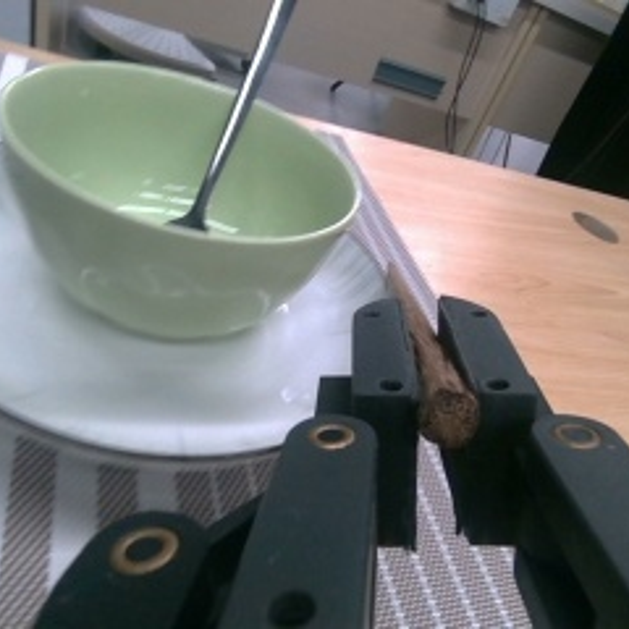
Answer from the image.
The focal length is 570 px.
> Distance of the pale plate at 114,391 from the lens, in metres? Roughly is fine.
approximately 0.19 m
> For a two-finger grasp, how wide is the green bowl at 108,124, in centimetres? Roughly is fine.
approximately 9 cm
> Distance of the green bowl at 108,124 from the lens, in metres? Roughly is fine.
approximately 0.22 m
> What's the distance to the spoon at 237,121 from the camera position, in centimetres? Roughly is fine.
approximately 24 cm
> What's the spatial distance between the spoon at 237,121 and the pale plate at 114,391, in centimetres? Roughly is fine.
approximately 12 cm
